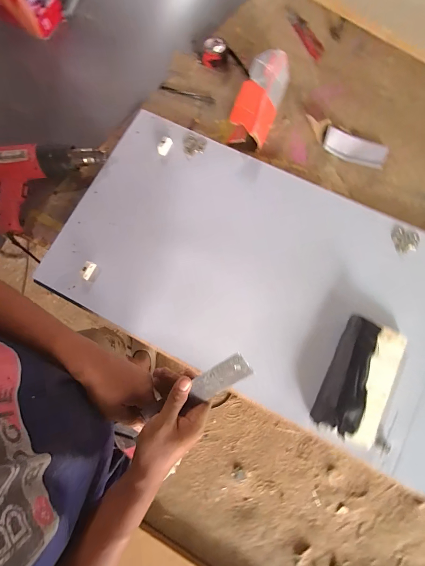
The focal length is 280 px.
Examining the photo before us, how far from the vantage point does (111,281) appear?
60.6 cm

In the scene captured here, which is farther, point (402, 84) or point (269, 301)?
point (402, 84)

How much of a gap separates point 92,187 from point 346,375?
0.653 m

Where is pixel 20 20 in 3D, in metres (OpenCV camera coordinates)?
(-0.503, -0.687, 0.740)

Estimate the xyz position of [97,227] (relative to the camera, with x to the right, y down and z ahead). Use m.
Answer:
(-0.256, -0.124, 0.633)

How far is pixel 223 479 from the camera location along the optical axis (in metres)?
1.322

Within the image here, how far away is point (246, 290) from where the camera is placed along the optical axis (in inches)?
24.23

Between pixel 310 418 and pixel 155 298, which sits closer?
pixel 310 418

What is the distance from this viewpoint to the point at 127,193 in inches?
25.59

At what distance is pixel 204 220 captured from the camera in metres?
0.630

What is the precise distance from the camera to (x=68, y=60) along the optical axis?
0.779 meters

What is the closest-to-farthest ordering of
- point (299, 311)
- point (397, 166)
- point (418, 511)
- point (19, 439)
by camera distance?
point (19, 439) → point (299, 311) → point (397, 166) → point (418, 511)

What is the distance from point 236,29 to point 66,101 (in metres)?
0.496

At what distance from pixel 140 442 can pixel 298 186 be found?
558 millimetres

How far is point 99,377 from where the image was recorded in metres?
0.402

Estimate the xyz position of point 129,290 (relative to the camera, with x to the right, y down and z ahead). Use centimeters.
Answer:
(-17.8, 1.6, 60.8)

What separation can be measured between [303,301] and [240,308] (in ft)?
0.442

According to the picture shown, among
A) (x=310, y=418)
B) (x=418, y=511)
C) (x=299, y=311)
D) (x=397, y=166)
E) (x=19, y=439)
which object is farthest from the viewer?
(x=418, y=511)

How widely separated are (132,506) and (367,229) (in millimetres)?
626

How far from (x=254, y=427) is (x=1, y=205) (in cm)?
132.0

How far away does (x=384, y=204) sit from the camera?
2.115ft

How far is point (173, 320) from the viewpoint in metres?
0.610

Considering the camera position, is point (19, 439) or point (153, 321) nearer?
point (19, 439)
